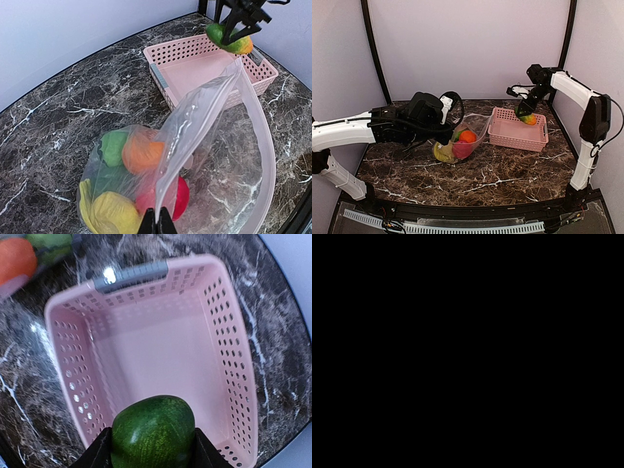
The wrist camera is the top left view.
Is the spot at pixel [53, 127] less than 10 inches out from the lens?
no
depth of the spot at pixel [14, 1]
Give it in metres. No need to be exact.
about 0.31 metres
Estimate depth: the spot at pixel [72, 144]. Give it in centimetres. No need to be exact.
about 39 centimetres
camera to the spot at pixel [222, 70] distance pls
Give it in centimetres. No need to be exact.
about 50 centimetres
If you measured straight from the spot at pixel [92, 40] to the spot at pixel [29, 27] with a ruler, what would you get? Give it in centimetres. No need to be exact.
about 22 centimetres
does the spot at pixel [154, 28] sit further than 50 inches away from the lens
no
